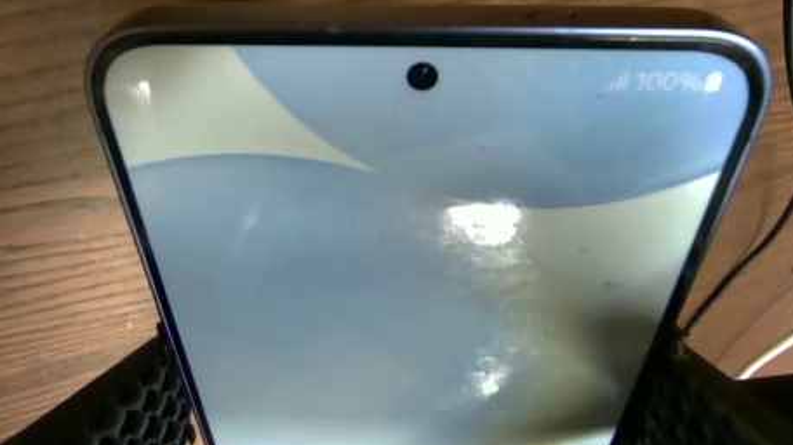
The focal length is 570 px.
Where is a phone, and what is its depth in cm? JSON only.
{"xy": [425, 181], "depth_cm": 6.7}
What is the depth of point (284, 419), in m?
0.09
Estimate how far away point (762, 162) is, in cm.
31.5
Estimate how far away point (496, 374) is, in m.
0.08
